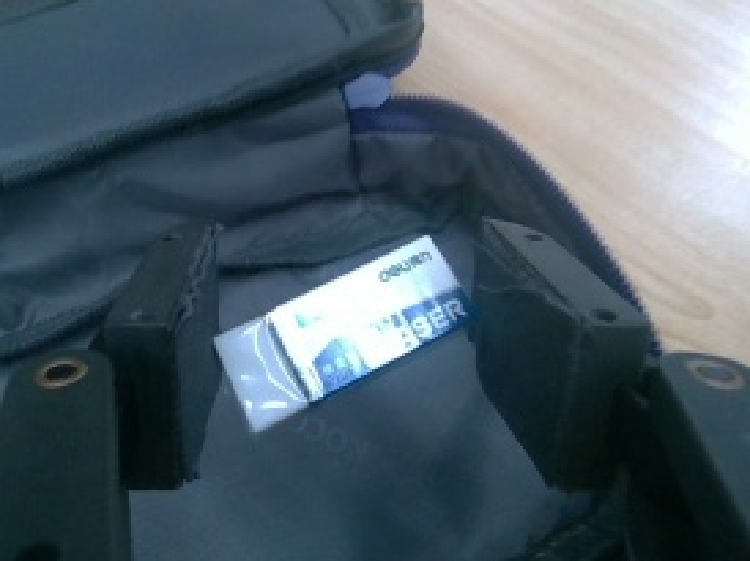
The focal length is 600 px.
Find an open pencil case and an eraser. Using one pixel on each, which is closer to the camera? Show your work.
Open pencil case: pixel (45, 165), depth: about 14.8 cm
Eraser: pixel (351, 329), depth: about 9.1 cm
Compare the depths: 9.1 < 14.8
Closer: eraser
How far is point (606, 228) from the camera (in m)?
0.18
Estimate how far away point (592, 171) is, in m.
0.19
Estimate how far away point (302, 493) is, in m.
0.13
